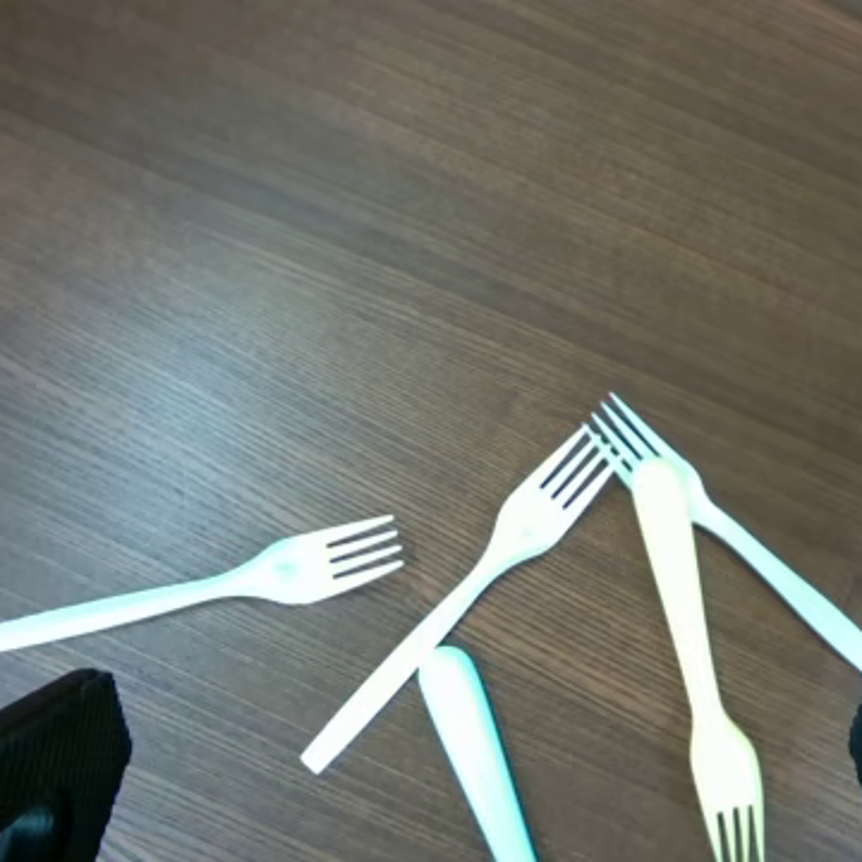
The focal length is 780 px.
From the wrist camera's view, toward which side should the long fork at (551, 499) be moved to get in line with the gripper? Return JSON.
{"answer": "left"}
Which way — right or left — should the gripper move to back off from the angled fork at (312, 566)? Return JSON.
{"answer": "right"}
